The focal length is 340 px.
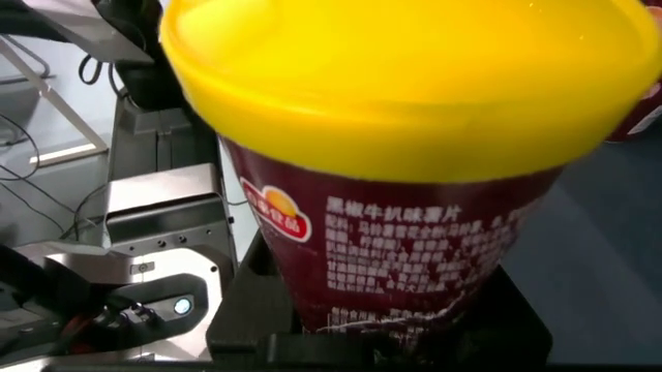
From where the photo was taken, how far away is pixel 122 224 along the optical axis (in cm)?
39.2

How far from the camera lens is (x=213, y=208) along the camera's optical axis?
0.407 metres

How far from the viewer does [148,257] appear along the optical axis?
362mm

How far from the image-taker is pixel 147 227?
40.1 cm

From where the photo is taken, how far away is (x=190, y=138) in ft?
1.494

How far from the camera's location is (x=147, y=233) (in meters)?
0.404

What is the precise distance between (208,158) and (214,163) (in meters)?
0.013

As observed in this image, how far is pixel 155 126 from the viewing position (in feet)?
1.545

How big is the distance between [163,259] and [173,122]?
0.682 ft

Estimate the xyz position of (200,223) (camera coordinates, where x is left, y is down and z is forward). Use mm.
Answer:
(158, 47, 411)

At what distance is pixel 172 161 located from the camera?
1.423 feet

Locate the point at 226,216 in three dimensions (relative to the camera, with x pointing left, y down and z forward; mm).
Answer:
(126, 38, 412)

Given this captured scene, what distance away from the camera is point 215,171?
1.389 ft

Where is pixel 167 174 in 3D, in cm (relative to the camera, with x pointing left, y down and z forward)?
(20.3, -1.4, 42.1)

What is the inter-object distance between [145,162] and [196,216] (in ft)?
0.344
